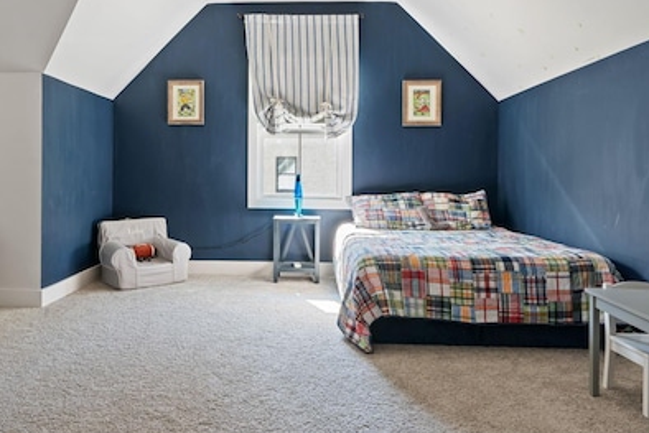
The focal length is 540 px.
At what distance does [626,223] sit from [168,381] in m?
2.84

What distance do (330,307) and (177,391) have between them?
1.88 meters

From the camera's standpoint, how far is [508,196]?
530 cm

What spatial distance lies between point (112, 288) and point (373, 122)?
2969mm

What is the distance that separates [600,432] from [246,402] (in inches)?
58.8

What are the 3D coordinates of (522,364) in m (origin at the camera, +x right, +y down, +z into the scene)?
(1.10, 0.82, 3.21)

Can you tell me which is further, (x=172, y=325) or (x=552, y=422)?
(x=172, y=325)

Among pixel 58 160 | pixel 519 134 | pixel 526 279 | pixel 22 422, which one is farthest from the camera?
pixel 519 134

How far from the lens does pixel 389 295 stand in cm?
334

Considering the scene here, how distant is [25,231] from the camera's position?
3.97 meters

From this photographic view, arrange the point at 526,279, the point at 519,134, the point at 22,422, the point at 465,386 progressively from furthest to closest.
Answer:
the point at 519,134 > the point at 526,279 > the point at 465,386 > the point at 22,422

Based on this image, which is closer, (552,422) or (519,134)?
(552,422)

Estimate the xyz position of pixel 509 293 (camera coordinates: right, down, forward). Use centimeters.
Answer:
(109, 45, 336)

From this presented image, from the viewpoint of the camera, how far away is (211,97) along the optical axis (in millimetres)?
5380

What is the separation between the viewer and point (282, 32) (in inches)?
205

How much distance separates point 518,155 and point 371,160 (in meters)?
1.36

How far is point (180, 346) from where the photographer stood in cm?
324

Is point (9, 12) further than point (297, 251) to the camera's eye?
No

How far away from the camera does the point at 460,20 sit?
4.63 m

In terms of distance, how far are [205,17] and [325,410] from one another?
13.9 feet

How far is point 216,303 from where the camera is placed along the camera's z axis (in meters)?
4.29

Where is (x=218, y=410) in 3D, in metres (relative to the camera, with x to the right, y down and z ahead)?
(-0.48, 0.85, 2.41)

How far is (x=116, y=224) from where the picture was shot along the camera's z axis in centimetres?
498
